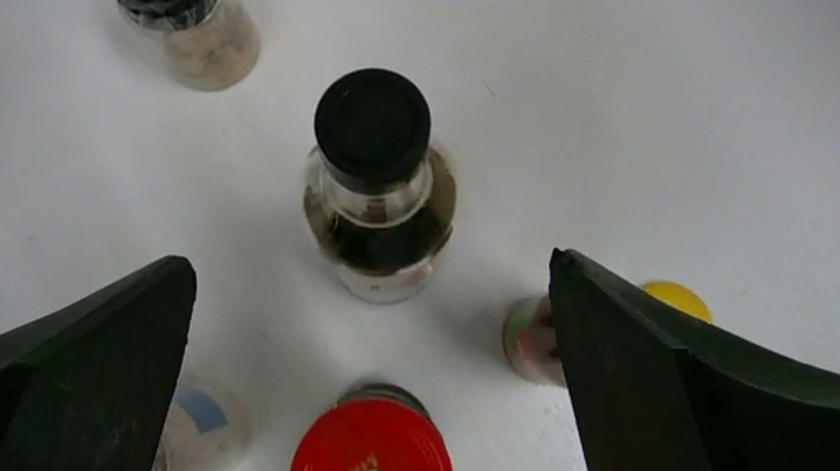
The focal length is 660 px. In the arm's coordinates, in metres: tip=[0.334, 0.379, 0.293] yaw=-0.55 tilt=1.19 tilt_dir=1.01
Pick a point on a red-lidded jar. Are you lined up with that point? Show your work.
Red-lidded jar: at (369, 468)
Where the gripper would land if lowered vertically: (377, 347)
Offset right in the image ~ -0.003 m
Offset up in the image ~ -0.056 m
Image right, in the arm's axes = (cos(yaw), sin(yaw)) = (cos(-0.55), sin(-0.55)) = (0.853, -0.523)
Image up, in the arm's axes = (-sin(yaw), cos(yaw)) = (0.523, 0.853)
Move = offset right * image right + offset up * image up = -0.003 * (0.853, -0.523) + (-0.056) * (0.523, 0.853) = (-0.032, -0.046) m
New position = tip + move = (0.334, 0.379) + (-0.032, -0.046) = (0.302, 0.333) m
Length of the move = sqrt((-0.032)**2 + (-0.046)**2) = 0.056 m
Lined up (within 0.02 m)? 0.056 >= 0.02, so no
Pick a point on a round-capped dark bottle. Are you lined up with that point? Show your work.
Round-capped dark bottle: at (381, 185)
Where the gripper would land if lowered vertically: (377, 347)
Offset right in the image ~ 0.002 m
Offset up in the image ~ 0.026 m
Image right, in the arm's axes = (cos(yaw), sin(yaw)) = (cos(-0.55), sin(-0.55)) = (0.853, -0.523)
Image up, in the arm's axes = (-sin(yaw), cos(yaw)) = (0.523, 0.853)
Move = offset right * image right + offset up * image up = 0.002 * (0.853, -0.523) + 0.026 * (0.523, 0.853) = (0.015, 0.021) m
New position = tip + move = (0.334, 0.379) + (0.015, 0.021) = (0.349, 0.400) m
Length of the move = sqrt(0.015**2 + 0.021**2) = 0.026 m
Lined up (within 0.02 m)? 0.026 >= 0.02, so no
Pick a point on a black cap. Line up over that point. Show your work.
Black cap: at (374, 116)
Where the gripper would land if lowered vertically: (377, 347)
Offset right in the image ~ 0.000 m
Offset up in the image ~ 0.042 m
Image right, in the arm's axes = (cos(yaw), sin(yaw)) = (cos(-0.55), sin(-0.55)) = (0.853, -0.523)
Image up, in the arm's axes = (-sin(yaw), cos(yaw)) = (0.523, 0.853)
Move = offset right * image right + offset up * image up = 0.000 * (0.853, -0.523) + 0.042 * (0.523, 0.853) = (0.022, 0.036) m
New position = tip + move = (0.334, 0.379) + (0.022, 0.036) = (0.356, 0.415) m
Length of the move = sqrt(0.022**2 + 0.036**2) = 0.042 m
Lined up to begin with (within 0.02 m)? 0.042 >= 0.02, so no
